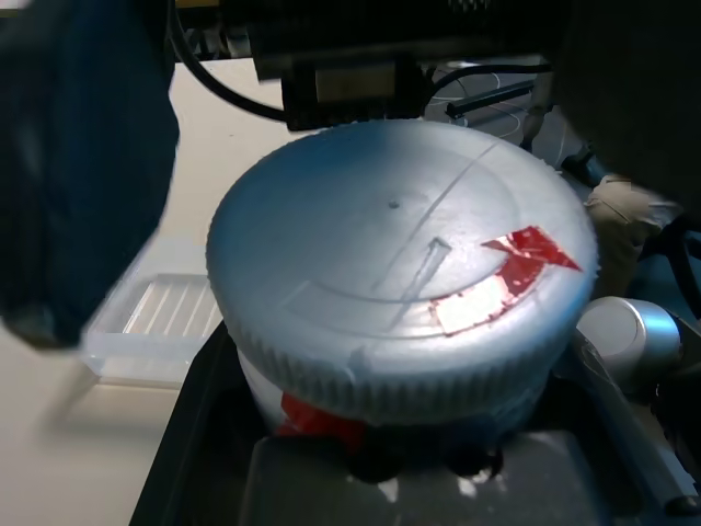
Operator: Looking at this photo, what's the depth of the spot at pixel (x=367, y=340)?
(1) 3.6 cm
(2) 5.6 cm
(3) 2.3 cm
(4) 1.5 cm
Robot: 2
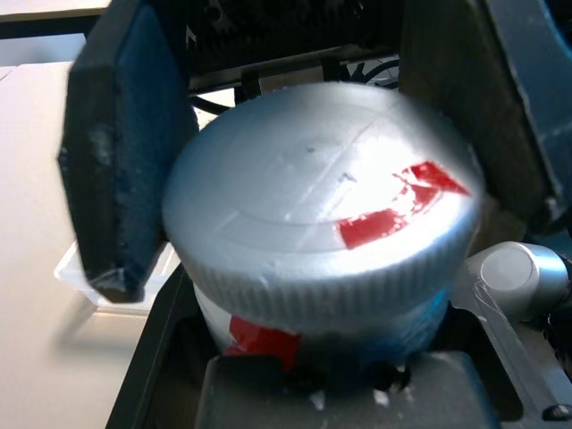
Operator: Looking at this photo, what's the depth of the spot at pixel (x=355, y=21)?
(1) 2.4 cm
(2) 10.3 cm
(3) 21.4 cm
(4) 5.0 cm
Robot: 2
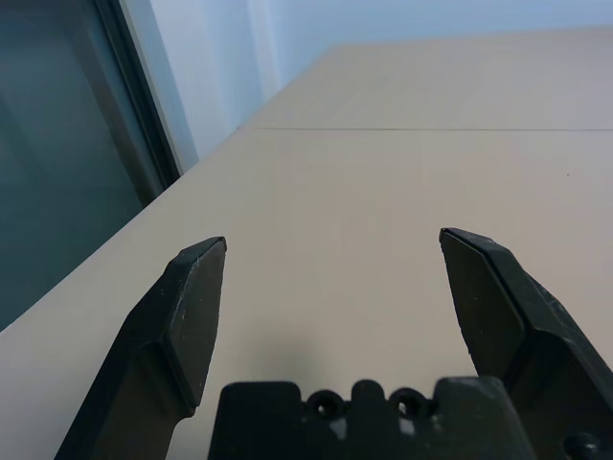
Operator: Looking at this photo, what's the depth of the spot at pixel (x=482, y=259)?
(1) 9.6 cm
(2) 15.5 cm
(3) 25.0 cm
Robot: 1
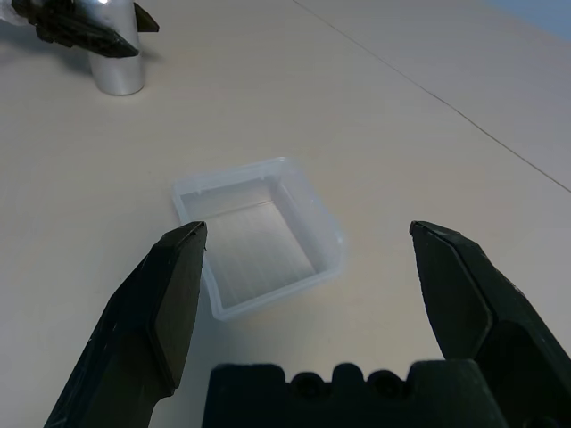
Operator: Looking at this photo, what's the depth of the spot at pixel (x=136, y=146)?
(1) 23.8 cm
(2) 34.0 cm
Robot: 2
